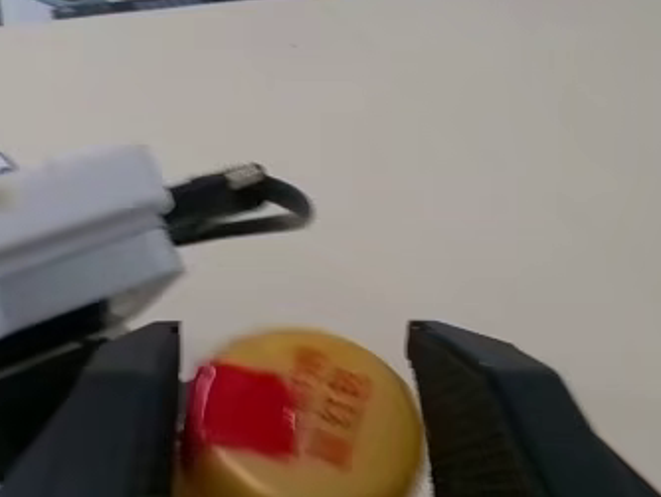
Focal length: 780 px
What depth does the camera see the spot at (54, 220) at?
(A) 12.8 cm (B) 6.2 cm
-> A
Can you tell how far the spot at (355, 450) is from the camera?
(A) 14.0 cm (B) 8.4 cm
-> B
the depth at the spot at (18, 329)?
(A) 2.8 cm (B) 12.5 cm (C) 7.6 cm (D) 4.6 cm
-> B
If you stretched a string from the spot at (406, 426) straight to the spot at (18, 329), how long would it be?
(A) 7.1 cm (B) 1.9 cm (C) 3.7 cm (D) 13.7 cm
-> A
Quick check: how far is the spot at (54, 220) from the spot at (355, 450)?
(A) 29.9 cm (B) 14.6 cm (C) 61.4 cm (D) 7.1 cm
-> D
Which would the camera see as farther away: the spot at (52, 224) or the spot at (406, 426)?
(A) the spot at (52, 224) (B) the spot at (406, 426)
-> A
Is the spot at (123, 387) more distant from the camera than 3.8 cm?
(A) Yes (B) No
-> A
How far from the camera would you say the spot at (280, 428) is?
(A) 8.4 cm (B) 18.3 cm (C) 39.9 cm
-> A
